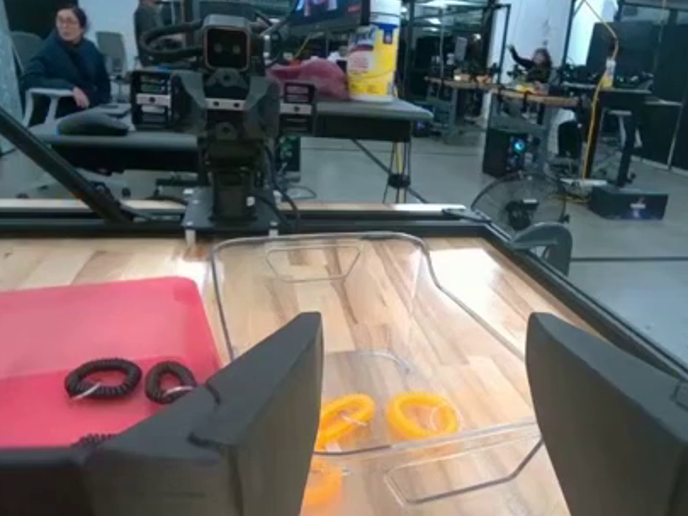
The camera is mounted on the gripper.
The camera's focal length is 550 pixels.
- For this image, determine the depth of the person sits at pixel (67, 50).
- 338.2cm.
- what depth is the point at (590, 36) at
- 473.2cm.
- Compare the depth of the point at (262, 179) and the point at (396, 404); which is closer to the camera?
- The point at (396, 404).
